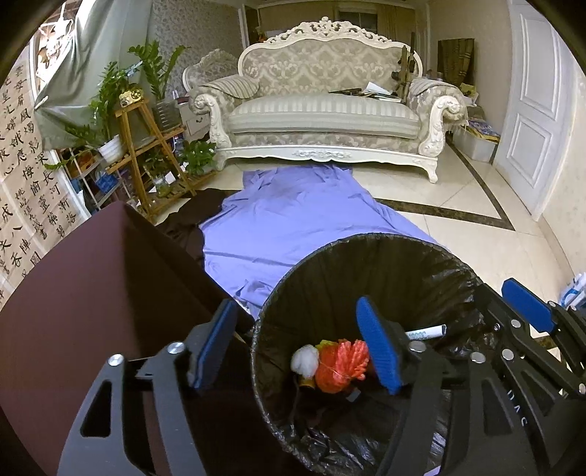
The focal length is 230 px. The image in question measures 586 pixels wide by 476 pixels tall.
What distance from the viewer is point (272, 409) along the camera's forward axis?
0.148 meters

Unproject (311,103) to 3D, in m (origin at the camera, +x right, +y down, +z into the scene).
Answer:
(0.089, -0.869, 1.161)

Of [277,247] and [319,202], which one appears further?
[319,202]

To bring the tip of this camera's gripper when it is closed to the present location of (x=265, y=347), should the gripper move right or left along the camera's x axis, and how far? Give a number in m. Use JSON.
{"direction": "left", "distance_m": 0.028}

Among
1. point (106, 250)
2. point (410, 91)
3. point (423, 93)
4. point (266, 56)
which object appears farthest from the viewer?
point (266, 56)

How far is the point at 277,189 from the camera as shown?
1.309 metres

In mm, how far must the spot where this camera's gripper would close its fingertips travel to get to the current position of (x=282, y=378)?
128

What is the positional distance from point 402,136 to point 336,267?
4.110 feet

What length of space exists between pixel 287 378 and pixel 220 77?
3.461 m

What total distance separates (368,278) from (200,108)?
160.6 centimetres

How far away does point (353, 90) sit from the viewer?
1363 mm

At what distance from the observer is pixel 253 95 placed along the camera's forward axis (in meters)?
1.528

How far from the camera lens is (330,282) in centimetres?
27.6

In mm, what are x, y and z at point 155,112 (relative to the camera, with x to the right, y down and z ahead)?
(-824, -785, 941)

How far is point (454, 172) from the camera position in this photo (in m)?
1.392

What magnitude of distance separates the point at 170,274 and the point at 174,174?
4.359 feet

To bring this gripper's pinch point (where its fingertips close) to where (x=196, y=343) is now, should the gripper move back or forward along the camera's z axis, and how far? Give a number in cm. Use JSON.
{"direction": "back", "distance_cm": 5.6}

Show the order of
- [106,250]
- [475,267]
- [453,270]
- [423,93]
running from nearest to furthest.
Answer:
[106,250] < [453,270] < [475,267] < [423,93]

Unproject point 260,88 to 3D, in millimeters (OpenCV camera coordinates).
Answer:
(-310, -1369, 1573)

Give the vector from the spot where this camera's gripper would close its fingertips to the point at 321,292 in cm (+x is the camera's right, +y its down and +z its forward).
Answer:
(3.1, 2.1, 14.3)

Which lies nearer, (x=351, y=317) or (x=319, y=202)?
(x=351, y=317)

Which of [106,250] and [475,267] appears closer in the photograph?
[106,250]

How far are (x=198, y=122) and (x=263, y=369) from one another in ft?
8.711

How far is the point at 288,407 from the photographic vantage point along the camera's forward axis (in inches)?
6.59

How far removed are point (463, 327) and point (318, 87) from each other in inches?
74.44

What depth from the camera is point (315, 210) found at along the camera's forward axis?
1.145 metres

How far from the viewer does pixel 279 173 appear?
4.700ft
